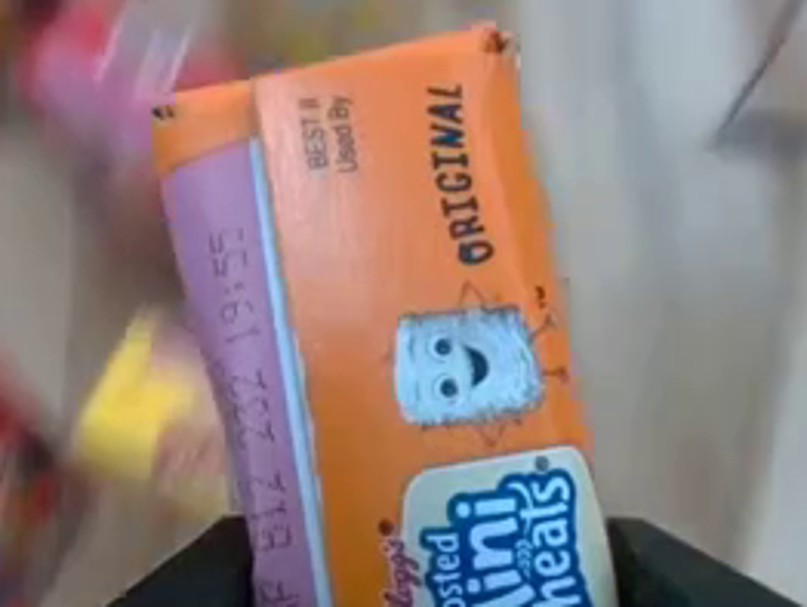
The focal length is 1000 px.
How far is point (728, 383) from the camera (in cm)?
40.9
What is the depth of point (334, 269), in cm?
9.0
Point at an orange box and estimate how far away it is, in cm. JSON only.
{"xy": [346, 183], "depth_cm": 9.1}
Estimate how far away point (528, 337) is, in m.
0.089
